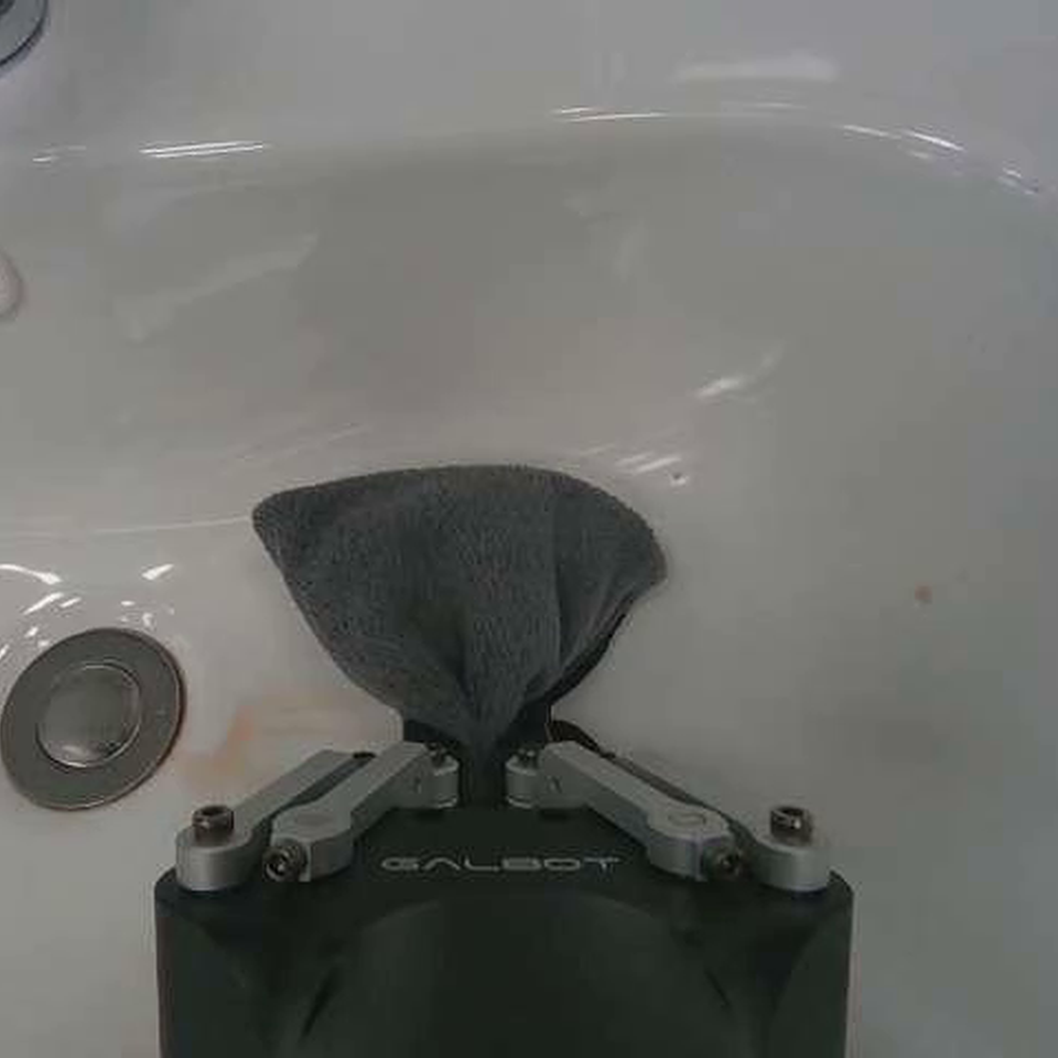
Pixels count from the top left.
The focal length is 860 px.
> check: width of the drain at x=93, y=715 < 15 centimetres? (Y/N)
Y
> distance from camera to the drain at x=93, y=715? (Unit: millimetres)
276 millimetres or so.
